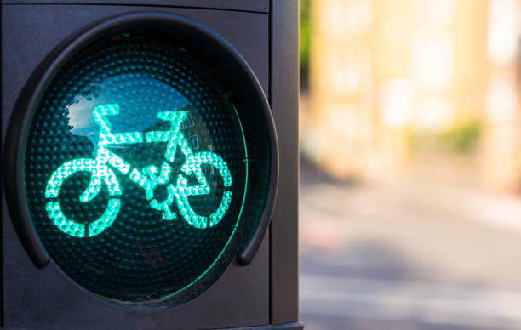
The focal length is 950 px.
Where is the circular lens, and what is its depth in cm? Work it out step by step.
Pixel: (135, 169)
Endpoints: (123, 34), (151, 299)
Size in the image = sqrt((151 - 123)^2 + (299 - 34)^2) = 266 px
Actual size ≈ 11.0 cm
Distance from the camera = focal length * actual size / size in the image = 950 * 11.0 / 266 = 39.3 cm
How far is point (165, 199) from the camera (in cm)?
39.1
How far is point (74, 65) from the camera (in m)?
0.39
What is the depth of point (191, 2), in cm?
39.1
